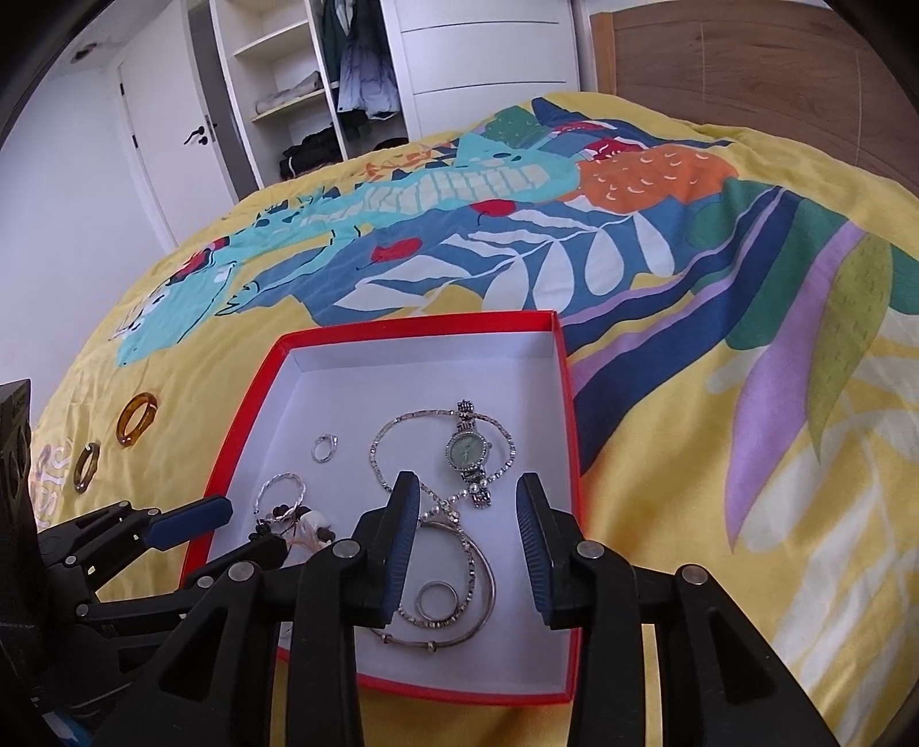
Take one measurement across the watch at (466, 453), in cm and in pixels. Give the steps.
Actual span ≈ 2.4 cm
Edge pixels: (445, 453), (488, 454)
Span in the image = √((488 − 445)² + (454 − 453)²) = 43 px
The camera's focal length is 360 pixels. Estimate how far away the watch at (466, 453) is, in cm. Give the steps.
Distance = focal length × actual span ÷ span in the image = 360 × 2.4 ÷ 43 = 20.1 cm
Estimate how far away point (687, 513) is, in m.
0.139
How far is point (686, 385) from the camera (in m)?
0.186
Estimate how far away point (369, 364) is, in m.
0.257
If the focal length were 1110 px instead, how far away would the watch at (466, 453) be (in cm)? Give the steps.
Distance = focal length × actual span ÷ span in the image = 1110 × 2.4 ÷ 43 = 62.0 cm
